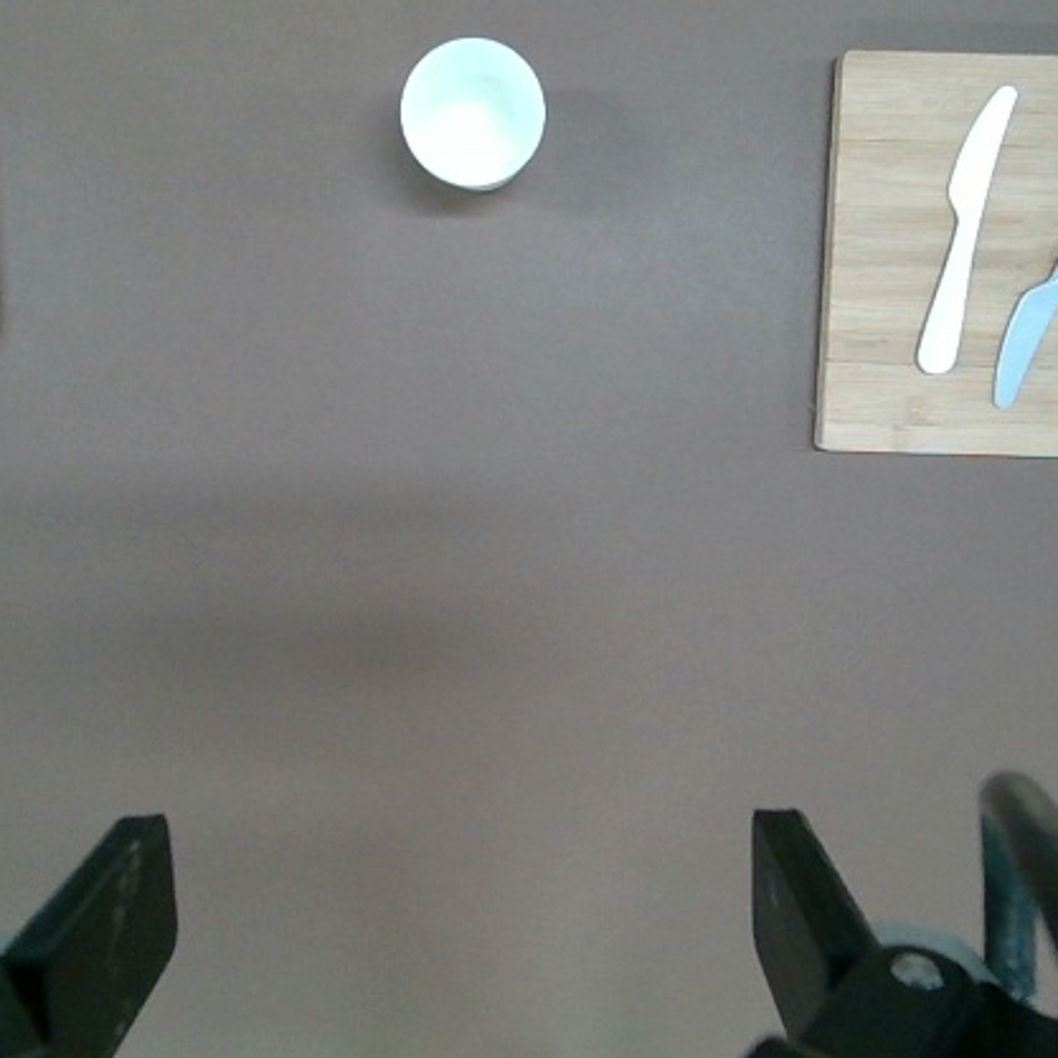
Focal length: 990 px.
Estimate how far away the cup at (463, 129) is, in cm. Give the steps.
Real span ≈ 7.6 cm
Edge pixels: (439, 178), (505, 46)
Span in the image = √((505 - 439)² + (178 - 46)²) = 148 px
Distance from the camera = focal length · real span / span in the image = 990 · 7.6 / 148 = 50.8 cm
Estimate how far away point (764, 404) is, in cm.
61.3
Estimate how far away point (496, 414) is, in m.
0.62
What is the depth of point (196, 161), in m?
0.60
